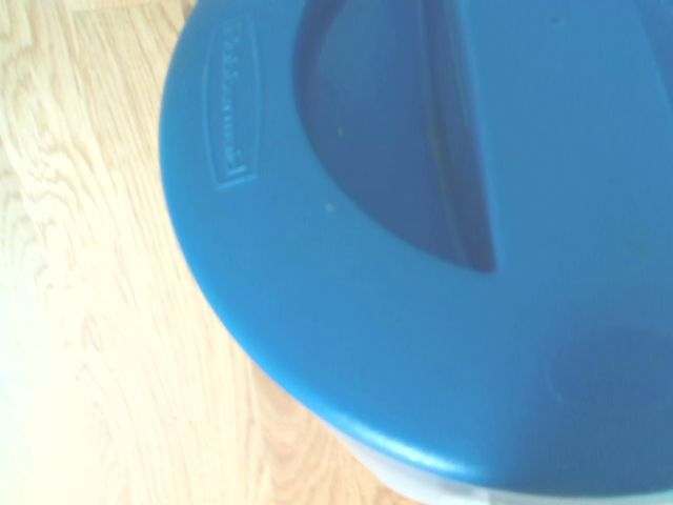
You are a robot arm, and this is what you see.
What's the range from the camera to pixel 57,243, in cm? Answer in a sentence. It's roughly 39.7 centimeters from the lens.
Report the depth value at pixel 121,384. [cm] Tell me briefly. Looks like 46.4 centimeters.
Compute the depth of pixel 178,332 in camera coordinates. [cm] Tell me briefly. 44.5 centimeters, roughly.
